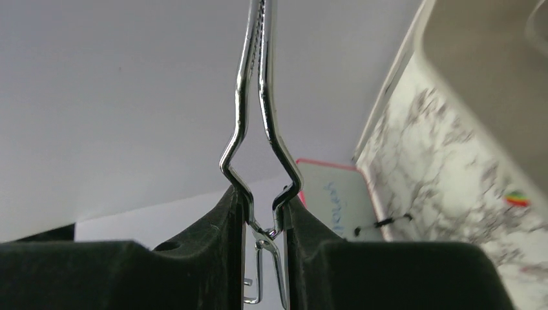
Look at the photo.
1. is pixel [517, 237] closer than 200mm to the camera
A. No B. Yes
A
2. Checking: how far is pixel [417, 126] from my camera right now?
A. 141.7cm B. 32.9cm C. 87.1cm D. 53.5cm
D
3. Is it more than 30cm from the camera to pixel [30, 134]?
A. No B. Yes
B
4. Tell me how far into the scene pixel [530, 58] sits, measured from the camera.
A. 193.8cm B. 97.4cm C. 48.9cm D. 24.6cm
D
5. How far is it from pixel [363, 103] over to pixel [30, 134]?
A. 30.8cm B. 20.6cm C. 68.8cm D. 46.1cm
C
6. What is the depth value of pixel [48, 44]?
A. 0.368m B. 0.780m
A
